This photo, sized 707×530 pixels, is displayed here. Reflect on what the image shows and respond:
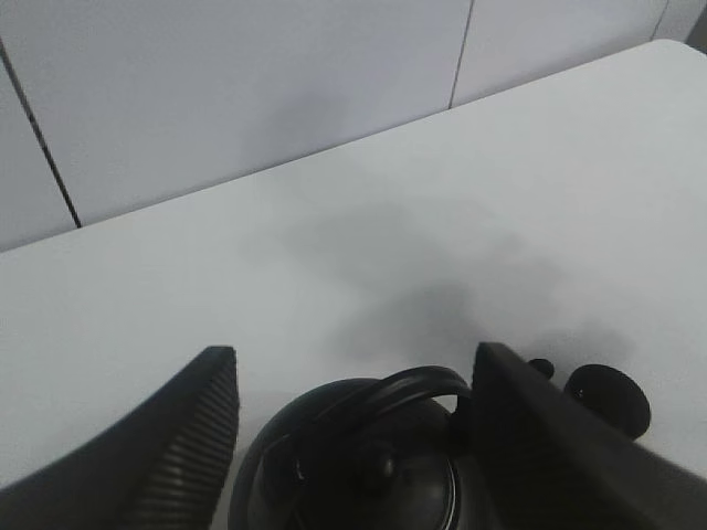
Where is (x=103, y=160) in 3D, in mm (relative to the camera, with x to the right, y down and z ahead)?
(-198, -64, 438)

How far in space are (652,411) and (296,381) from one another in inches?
9.62

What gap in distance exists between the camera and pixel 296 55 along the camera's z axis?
0.47 meters

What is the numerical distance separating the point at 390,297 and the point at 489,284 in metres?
0.09

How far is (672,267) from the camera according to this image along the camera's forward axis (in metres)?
0.47

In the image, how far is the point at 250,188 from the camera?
1.746ft

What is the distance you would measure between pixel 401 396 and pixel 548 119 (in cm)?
51.2

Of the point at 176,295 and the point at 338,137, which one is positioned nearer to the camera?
the point at 176,295

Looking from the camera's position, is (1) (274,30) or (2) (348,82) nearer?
(1) (274,30)

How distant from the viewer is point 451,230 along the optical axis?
0.50 metres

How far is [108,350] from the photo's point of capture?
397 millimetres

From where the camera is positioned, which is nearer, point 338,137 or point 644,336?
point 644,336

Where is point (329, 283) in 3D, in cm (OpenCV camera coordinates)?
(-1.8, 3.5, 44.9)

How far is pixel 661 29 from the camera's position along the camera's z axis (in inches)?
31.45

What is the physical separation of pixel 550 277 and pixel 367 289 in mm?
155

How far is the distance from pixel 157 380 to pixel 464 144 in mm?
393

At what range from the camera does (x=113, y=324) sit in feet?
1.36

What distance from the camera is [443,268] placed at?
0.46 meters

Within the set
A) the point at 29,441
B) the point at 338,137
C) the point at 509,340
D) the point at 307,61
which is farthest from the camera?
the point at 338,137

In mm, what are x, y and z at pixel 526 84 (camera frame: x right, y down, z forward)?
(220, -197, 689)

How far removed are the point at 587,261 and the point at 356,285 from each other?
0.20m

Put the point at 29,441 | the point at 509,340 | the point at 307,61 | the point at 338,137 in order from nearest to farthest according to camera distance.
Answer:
1. the point at 29,441
2. the point at 509,340
3. the point at 307,61
4. the point at 338,137

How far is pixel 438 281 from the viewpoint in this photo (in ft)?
1.49
